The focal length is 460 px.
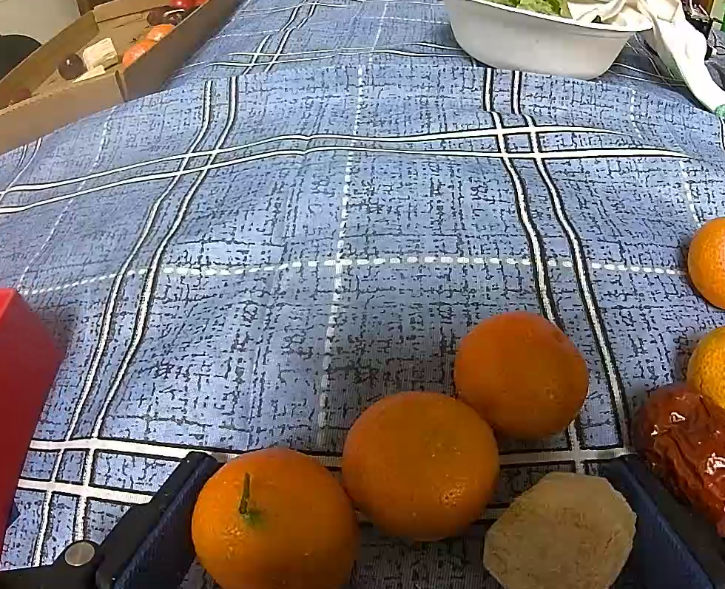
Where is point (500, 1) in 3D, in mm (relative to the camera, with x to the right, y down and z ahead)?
(76, -176, 220)

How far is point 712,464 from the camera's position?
74 mm

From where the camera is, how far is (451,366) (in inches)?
4.88

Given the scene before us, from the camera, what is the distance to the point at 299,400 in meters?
0.121

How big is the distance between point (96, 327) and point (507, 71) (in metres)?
0.230

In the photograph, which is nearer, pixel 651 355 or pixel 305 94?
pixel 651 355

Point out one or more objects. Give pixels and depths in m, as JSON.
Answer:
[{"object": "stem", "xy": [244, 507], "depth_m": 0.077}]

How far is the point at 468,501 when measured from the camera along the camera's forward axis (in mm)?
81

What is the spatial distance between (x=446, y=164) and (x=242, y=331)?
0.106 metres

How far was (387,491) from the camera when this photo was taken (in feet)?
0.269

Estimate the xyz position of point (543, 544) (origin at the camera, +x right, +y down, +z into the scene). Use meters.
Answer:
(0.035, 0.049, 0.074)

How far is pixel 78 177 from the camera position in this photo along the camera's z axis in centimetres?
21.4

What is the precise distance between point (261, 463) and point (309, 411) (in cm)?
3.2

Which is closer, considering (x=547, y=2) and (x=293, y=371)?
(x=293, y=371)

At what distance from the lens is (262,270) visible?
0.501ft

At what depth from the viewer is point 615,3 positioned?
0.229m

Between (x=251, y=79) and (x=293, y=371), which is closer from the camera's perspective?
(x=293, y=371)

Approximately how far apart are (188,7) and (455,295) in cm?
41.9
